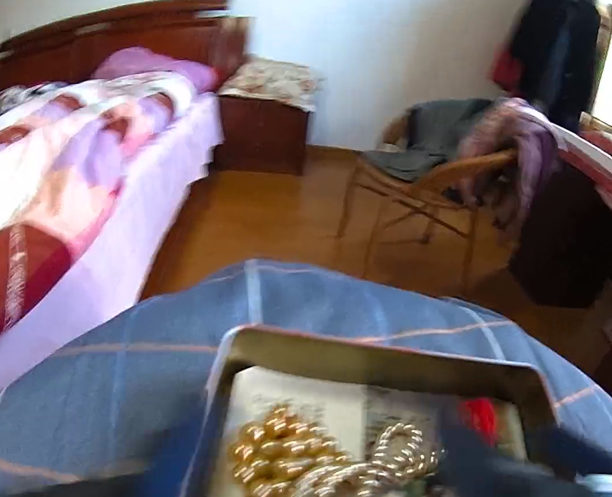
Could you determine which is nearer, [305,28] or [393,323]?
[393,323]

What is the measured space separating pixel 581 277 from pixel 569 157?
22.76 inches

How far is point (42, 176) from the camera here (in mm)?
545

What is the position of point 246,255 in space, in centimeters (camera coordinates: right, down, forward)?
(-23.0, 2.5, 135.2)

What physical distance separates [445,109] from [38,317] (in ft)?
4.719

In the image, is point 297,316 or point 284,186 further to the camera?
point 284,186

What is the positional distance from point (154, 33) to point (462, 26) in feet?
6.273

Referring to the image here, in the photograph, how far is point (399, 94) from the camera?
2134 millimetres

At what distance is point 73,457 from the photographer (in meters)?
0.140

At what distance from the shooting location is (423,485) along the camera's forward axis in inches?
6.13

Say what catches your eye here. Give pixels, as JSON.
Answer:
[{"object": "white pearl string", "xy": [367, 477]}]

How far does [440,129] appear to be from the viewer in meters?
1.260

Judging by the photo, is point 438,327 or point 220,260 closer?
point 438,327

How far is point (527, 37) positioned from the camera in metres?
1.478

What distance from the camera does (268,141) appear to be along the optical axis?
192.6 cm

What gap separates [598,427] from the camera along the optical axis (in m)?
0.184

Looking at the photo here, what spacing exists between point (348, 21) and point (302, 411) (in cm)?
228.6

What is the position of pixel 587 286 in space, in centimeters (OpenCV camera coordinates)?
(136.8, 12.0, 130.9)
